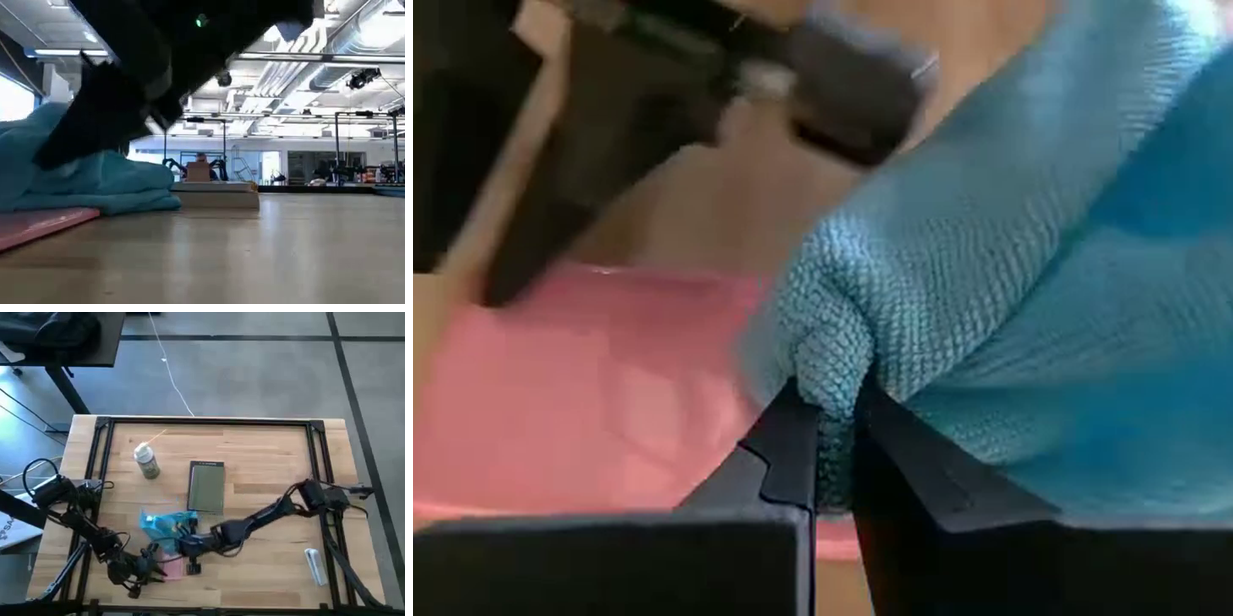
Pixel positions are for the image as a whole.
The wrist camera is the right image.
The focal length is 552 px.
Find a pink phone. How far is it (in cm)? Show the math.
Location: (584, 411)
Endpoints: (424, 390), (739, 390)
Apparent size = 739 - 424 = 315 px
Actual size ~ 8.7 cm
Depth = focal length * actual size / apparent size = 552 * 8.7 / 315 = 15.2 cm
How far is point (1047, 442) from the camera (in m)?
0.10
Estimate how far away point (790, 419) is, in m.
0.08
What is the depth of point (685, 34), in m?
0.13
